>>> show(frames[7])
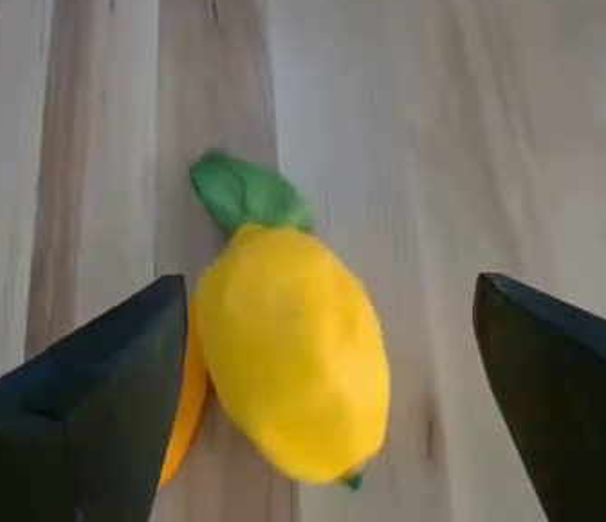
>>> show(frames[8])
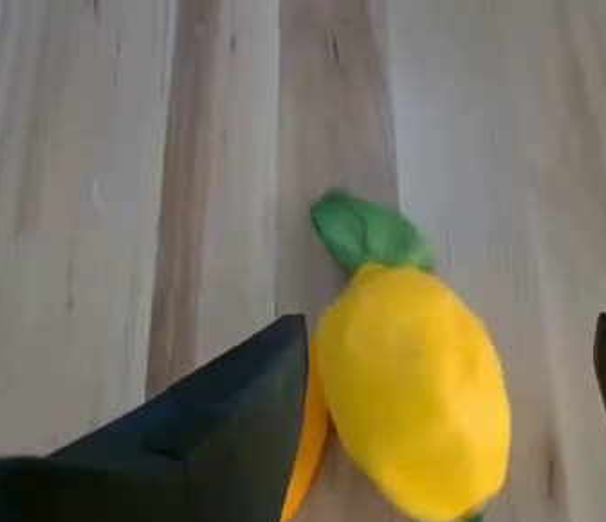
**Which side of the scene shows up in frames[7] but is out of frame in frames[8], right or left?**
right

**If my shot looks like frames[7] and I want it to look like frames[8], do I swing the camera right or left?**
left

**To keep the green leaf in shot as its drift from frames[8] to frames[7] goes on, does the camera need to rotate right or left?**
left

